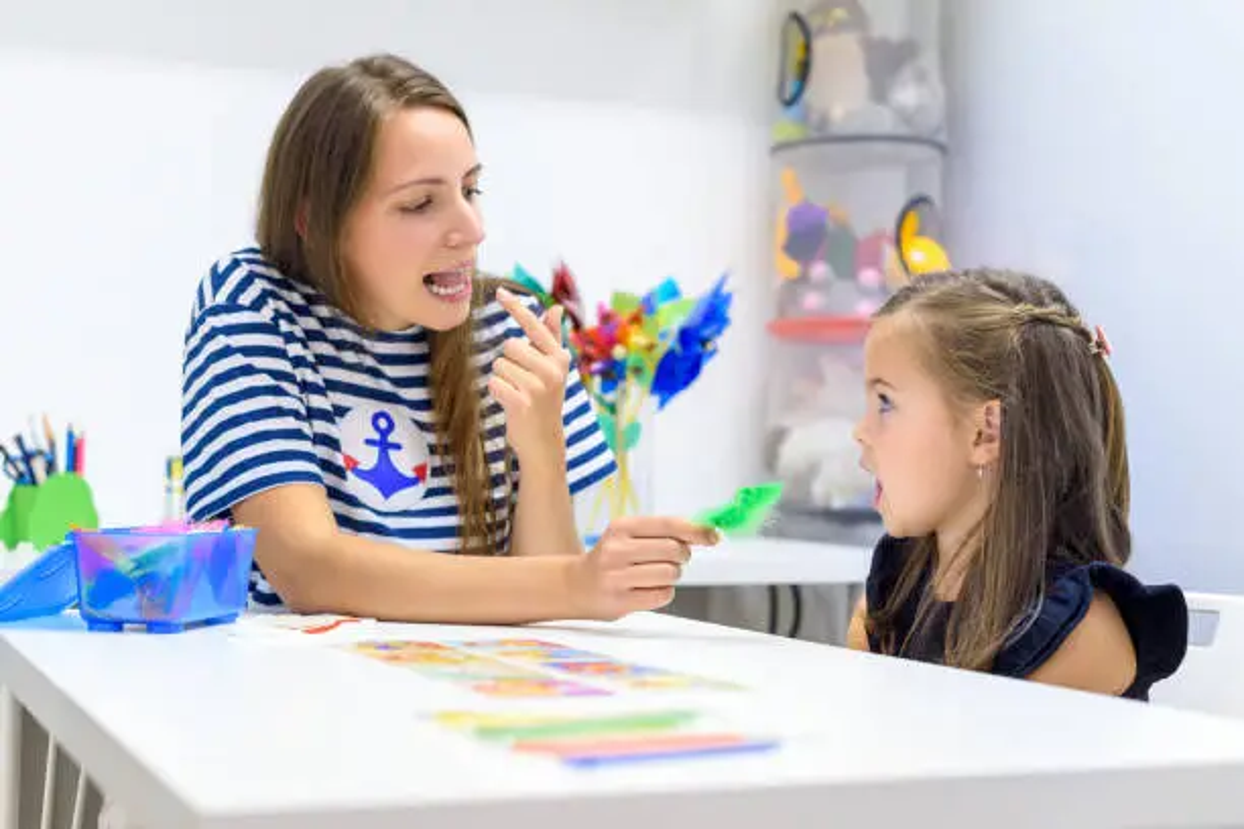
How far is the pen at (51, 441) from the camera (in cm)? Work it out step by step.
Opposite edges: (46, 414), (50, 476)
Real size across the view ≈ 7.9 cm
Apparent size = √((50 − 46)² + (476 − 414)²) = 62 px
Focal length ≈ 1650 px
Depth = focal length × real size ÷ apparent size = 1650 × 7.9 ÷ 62 = 210.2 cm
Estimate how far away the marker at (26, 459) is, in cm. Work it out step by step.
Opposite edges: (21, 433), (36, 485)
Real size across the view ≈ 6.8 cm
Apparent size = √((36 − 21)² + (485 − 433)²) = 54 px
Depth = focal length × real size ÷ apparent size = 1650 × 6.8 ÷ 54 = 207.8 cm
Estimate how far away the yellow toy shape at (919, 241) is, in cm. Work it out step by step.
Opposite edges: (914, 195), (934, 272)
Real size across the view ≈ 12.0 cm
Apparent size = √((934 − 914)² + (272 − 195)²) = 80 px
Depth = focal length × real size ÷ apparent size = 1650 × 12.0 ÷ 80 = 247.5 cm
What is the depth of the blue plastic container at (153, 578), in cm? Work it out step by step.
Opposite edges: (77, 580), (250, 575)
Real size across the view ≈ 11.1 cm
Apparent size = √((250 − 77)² + (580 − 575)²) = 173 px
Depth = focal length × real size ÷ apparent size = 1650 × 11.1 ÷ 173 = 105.9 cm
